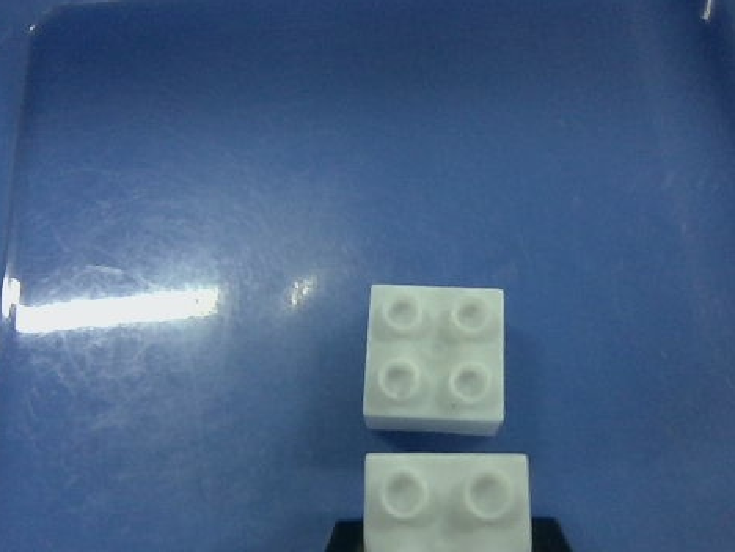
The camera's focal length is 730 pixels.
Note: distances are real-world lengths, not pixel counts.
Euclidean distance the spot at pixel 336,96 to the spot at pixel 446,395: 10.2 centimetres.
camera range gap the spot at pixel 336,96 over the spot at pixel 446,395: 5.7 centimetres.
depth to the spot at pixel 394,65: 22.1 centimetres.
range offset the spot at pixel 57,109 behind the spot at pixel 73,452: 4.0 centimetres.
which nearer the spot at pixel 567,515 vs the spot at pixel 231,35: The spot at pixel 567,515.
